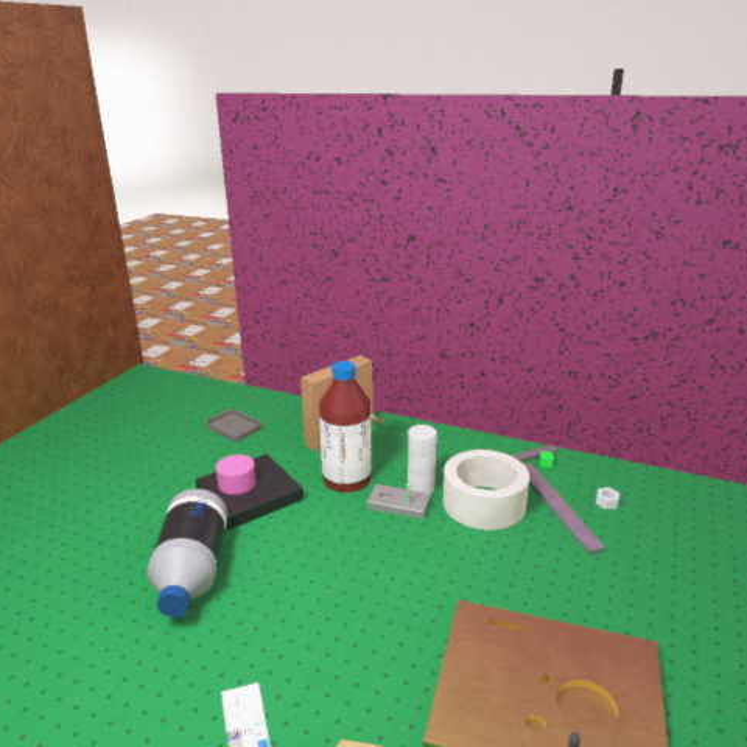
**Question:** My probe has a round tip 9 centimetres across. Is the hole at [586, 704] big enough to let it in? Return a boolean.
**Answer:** false

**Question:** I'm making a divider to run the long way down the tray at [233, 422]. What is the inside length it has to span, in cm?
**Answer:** 7 centimetres

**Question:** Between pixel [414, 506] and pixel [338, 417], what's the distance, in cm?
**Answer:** 15 centimetres

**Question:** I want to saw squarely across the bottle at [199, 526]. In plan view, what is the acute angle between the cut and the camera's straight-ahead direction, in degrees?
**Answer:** 87 degrees

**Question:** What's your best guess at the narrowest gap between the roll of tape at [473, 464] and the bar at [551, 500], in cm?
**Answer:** 2 centimetres

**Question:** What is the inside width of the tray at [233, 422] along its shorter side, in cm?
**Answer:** 5 centimetres

